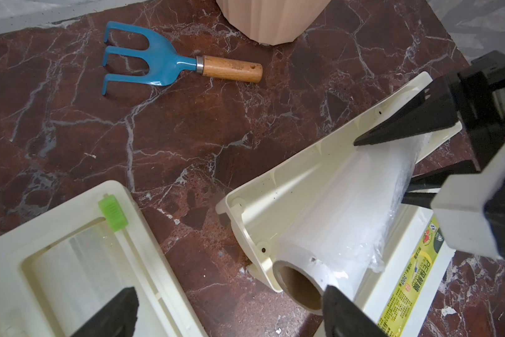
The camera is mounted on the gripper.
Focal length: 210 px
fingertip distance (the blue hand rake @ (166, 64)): 10 inches
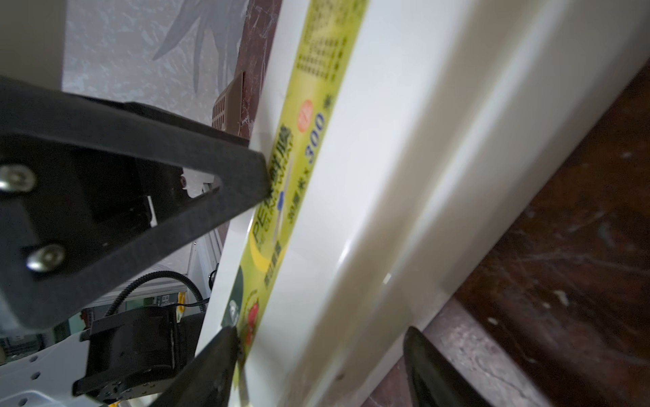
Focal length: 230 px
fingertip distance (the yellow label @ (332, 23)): 4 inches
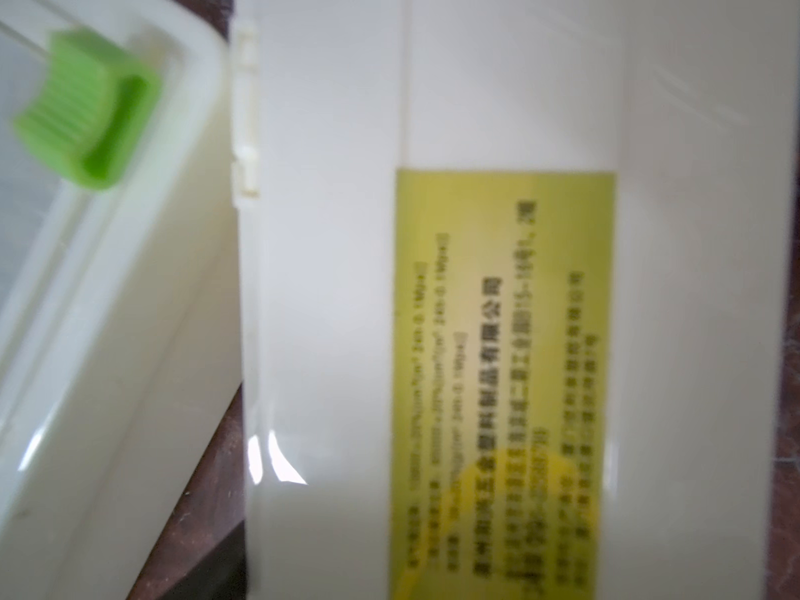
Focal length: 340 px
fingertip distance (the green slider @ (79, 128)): 4 inches
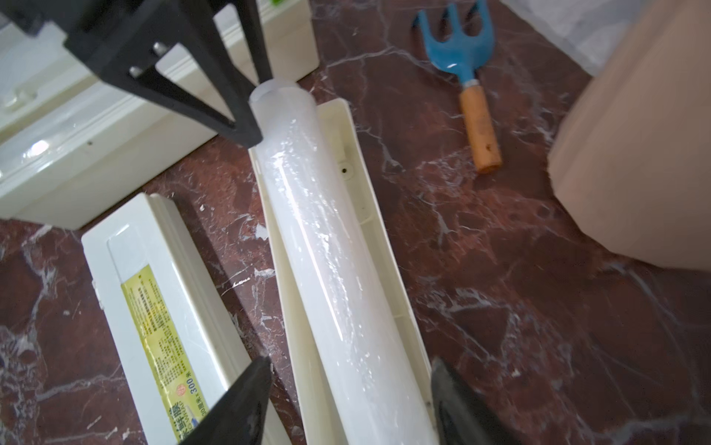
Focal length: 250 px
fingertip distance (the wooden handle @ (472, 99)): 10 inches
